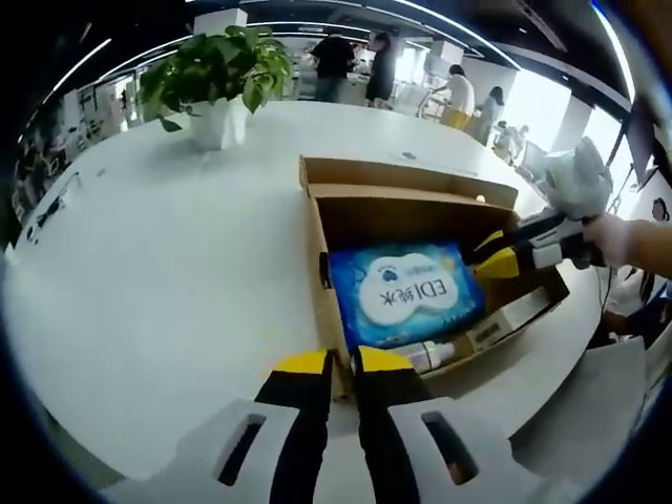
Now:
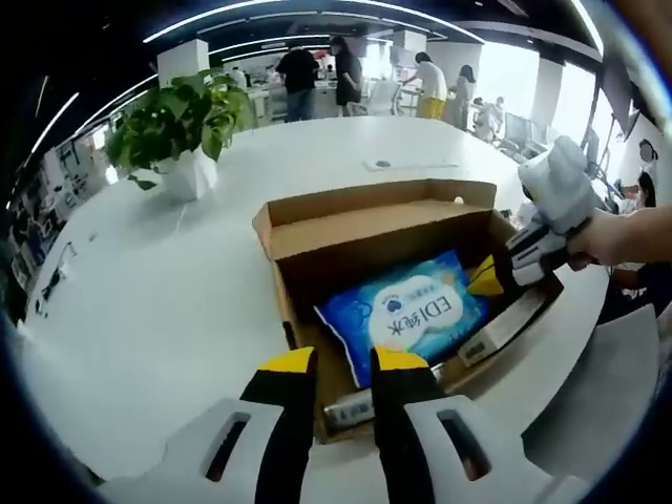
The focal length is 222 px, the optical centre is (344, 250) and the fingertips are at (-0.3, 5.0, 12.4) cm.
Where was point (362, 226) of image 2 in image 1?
[395, 194]
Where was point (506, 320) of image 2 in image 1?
[516, 309]
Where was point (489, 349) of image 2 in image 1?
[504, 330]
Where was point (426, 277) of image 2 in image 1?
[426, 258]
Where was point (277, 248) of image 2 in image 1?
[316, 190]
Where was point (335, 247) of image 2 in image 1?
[373, 200]
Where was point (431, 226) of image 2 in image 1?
[458, 207]
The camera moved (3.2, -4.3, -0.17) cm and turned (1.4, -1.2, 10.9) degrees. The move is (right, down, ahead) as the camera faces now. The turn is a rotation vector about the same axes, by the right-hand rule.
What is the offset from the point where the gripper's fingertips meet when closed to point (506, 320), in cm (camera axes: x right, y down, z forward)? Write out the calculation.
Same point in image 1: (516, 309)
Lens distortion: too large to triangulate
Estimated depth ≈ 16.9 cm
Right of the camera ≈ 16.2 cm
Down from the camera ≈ 7.0 cm
Offset = (right, down, depth) - fingertips = (16.2, 7.0, 16.9) - (-0.3, 5.0, 12.4) = (16.5, 2.0, 4.5) cm
If I closed now, would that point be between the fingertips? no
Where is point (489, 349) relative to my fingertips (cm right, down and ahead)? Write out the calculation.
Same point in image 1: (504, 330)
Lens distortion: too large to triangulate
Estimated depth ≈ 15.9 cm
Right of the camera ≈ 13.6 cm
Down from the camera ≈ 9.2 cm
Offset = (right, down, depth) - fingertips = (13.6, 9.2, 15.9) - (-0.3, 5.0, 12.4) = (13.9, 4.2, 3.5) cm
If I closed now, would that point be between the fingertips? no
